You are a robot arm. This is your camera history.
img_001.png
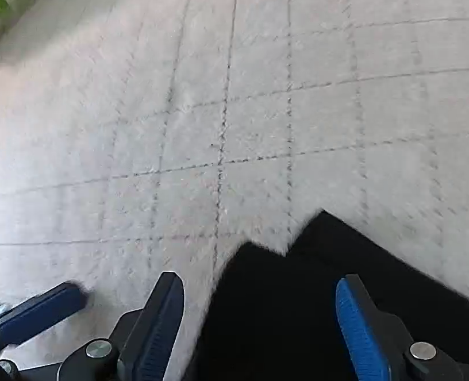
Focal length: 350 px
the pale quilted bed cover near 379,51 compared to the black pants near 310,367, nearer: the black pants
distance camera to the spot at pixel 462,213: 121mm
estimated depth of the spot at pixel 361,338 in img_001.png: 86mm
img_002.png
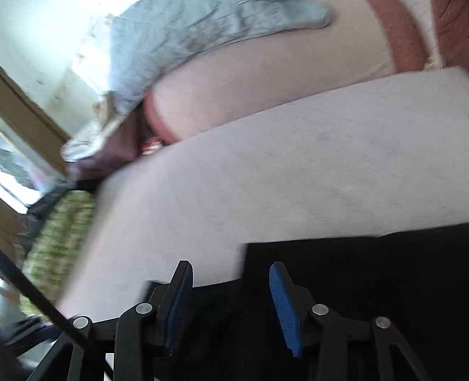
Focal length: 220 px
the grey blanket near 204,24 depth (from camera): 374mm
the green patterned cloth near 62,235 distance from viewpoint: 534mm
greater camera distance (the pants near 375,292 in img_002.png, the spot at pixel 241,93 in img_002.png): the spot at pixel 241,93 in img_002.png
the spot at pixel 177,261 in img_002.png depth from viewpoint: 311mm
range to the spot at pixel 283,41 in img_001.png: 169mm
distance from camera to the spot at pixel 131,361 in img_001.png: 72mm
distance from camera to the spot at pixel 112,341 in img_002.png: 56mm
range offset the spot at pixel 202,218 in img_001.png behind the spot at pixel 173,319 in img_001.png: 51mm
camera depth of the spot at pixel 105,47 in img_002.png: 688mm
